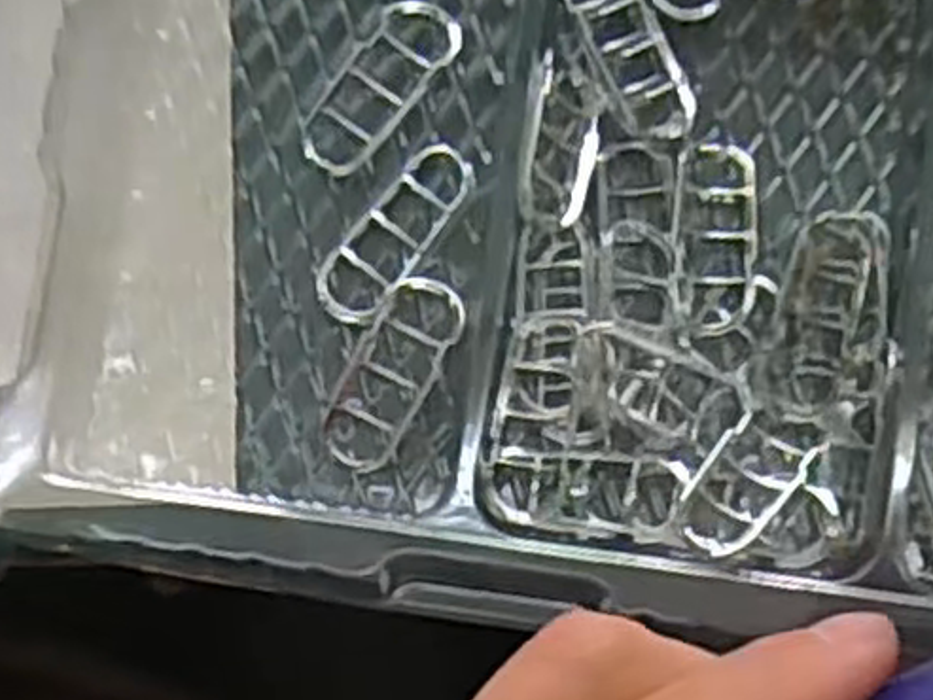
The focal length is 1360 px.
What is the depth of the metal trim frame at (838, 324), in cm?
34.8
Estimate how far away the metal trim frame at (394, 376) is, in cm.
35.3
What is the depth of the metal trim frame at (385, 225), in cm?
35.6
